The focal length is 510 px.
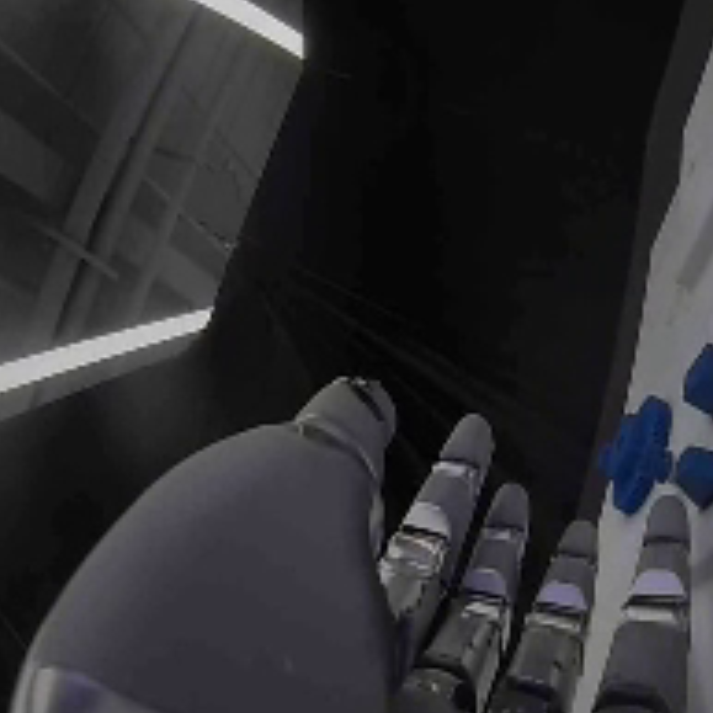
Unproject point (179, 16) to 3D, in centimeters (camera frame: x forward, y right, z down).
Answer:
(217.5, -84.4, -136.1)

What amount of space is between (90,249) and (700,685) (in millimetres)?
2622

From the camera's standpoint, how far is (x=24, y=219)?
203.0 centimetres

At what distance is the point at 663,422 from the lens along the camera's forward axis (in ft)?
0.812

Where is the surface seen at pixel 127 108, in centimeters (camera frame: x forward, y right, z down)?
(216.2, -108.7, -97.7)

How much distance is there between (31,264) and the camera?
2140mm

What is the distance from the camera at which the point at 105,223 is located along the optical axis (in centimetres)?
225.5

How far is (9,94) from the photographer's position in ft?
5.766

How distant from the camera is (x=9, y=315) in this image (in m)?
2.132

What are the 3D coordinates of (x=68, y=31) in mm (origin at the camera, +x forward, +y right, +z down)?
(1884, -1286, -1220)

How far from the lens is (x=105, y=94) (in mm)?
2155

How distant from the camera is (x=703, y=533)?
0.498 feet

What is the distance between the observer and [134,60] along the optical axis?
2213 mm

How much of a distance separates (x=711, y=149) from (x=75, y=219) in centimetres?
250.4
